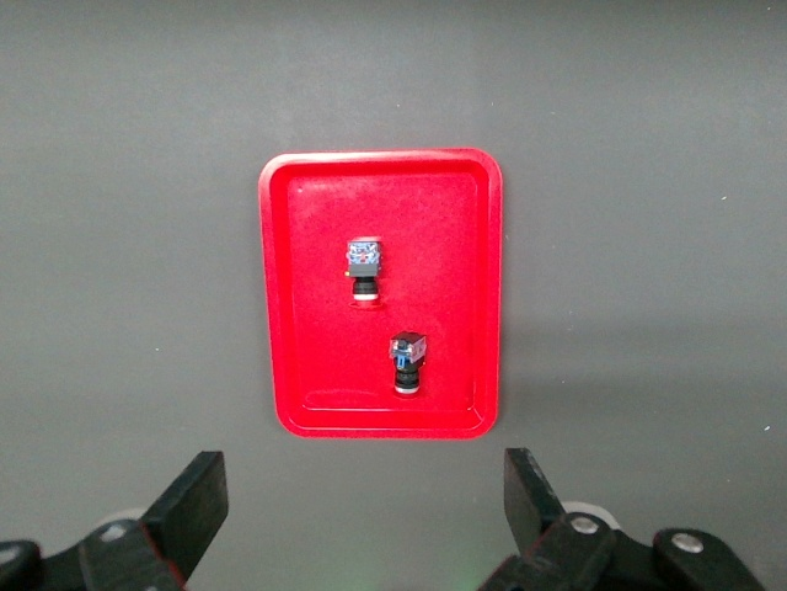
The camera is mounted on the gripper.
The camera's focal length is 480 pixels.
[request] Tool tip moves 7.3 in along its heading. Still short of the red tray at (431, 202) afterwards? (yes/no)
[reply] Yes.
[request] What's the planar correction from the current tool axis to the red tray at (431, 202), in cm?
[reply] right by 4.8; up by 14.0
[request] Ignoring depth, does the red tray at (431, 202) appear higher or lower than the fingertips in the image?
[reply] Higher.
